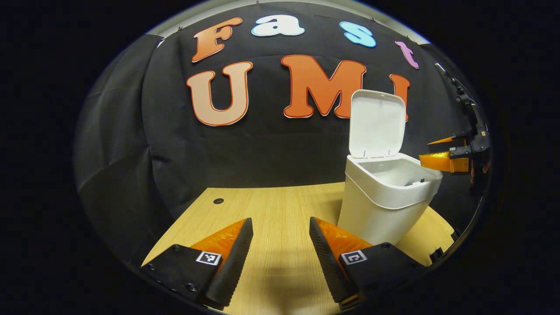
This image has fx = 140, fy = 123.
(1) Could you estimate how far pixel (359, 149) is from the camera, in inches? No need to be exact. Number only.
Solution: 13
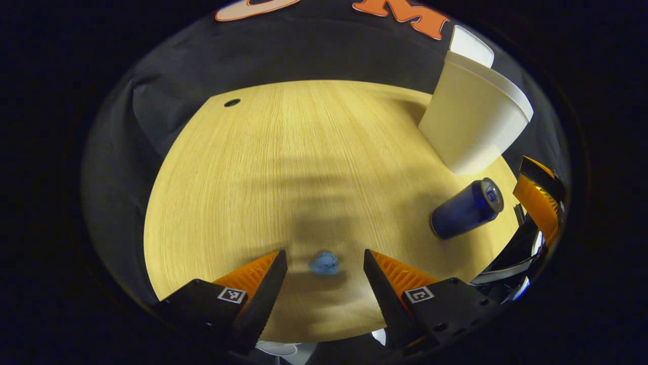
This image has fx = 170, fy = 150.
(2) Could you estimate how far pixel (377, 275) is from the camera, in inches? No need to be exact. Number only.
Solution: 4
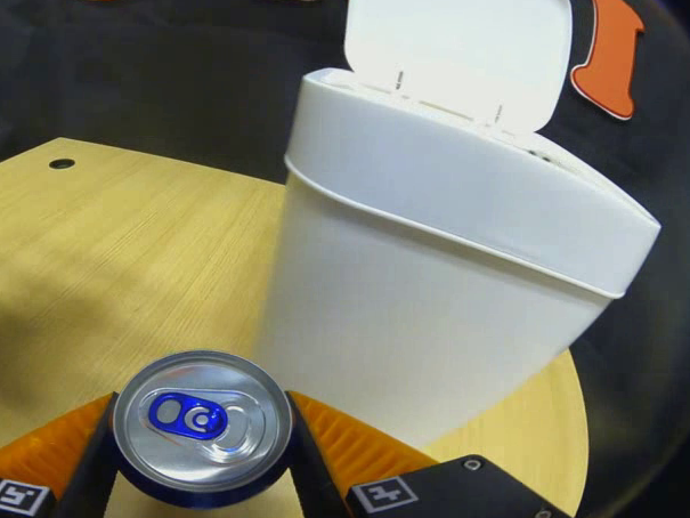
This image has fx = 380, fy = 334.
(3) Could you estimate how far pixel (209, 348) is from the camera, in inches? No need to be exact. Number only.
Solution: 13
